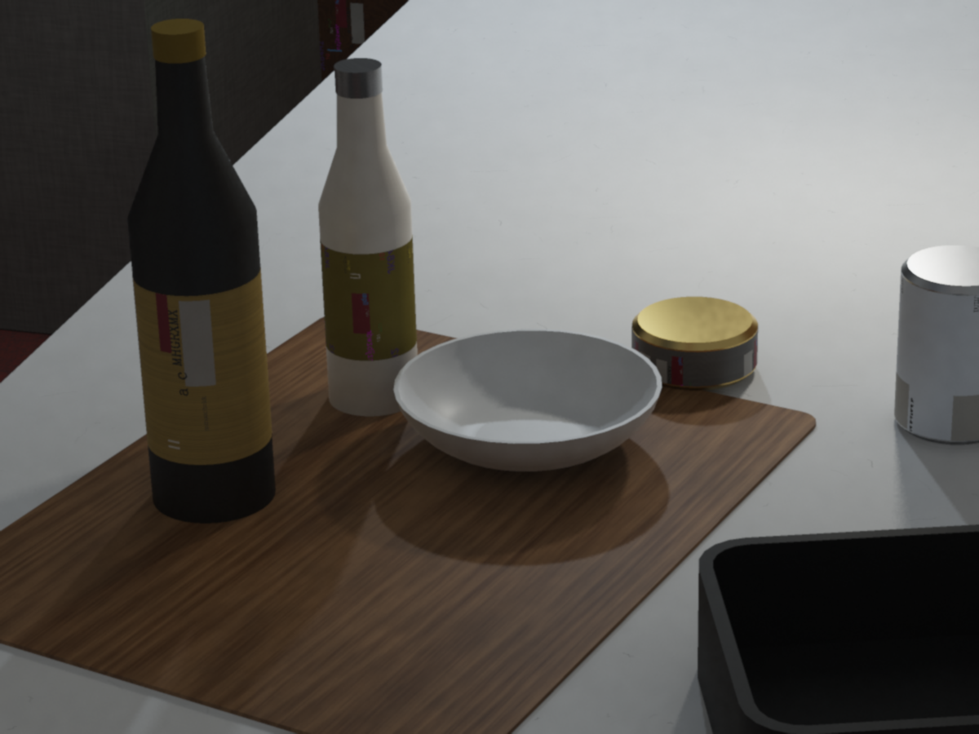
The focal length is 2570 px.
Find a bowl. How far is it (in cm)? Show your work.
Position in the image: (528, 397)
Edges: (396, 400), (657, 400)
Apparent span = 657 - 396 = 261 px
Real span ≈ 16.5 cm
Depth = focal length × real span / apparent span = 2570 × 16.5 / 261 = 162.5 cm
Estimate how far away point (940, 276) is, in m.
1.60
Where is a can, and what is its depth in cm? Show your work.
Position in the image: (697, 342)
Edges: (631, 343), (757, 343)
Apparent span = 757 - 631 = 126 px
Real span ≈ 8.4 cm
Depth = focal length × real span / apparent span = 2570 × 8.4 / 126 = 171.3 cm
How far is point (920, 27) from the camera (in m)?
2.42
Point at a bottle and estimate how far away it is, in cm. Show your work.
Position in the image: (365, 252)
Edges: (358, 58), (374, 415)
Apparent span = √((374 - 358)² + (415 - 58)²) = 357 px
Real span ≈ 23.6 cm
Depth = focal length × real span / apparent span = 2570 × 23.6 / 357 = 169.9 cm
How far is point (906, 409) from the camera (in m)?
1.64
